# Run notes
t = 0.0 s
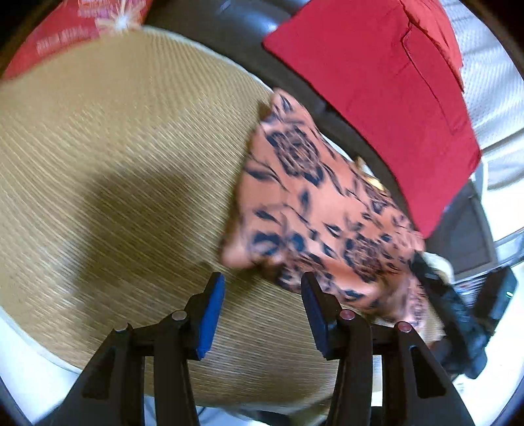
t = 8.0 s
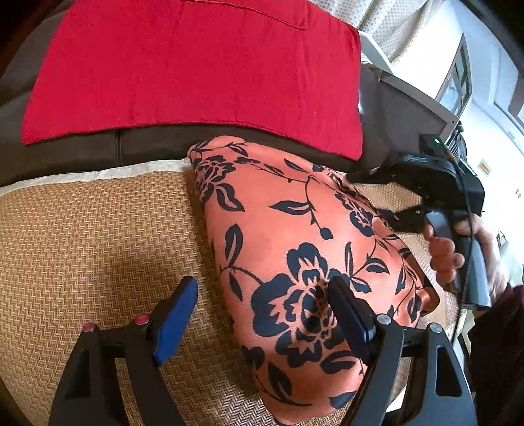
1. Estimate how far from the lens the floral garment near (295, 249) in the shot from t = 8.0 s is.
12.5 cm.
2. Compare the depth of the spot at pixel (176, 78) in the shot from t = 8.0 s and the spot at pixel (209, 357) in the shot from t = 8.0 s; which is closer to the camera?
The spot at pixel (209, 357) in the shot from t = 8.0 s.
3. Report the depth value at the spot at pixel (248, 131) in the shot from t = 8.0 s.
37.1 cm.
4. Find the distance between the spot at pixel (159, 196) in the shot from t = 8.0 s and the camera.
22.0 cm.
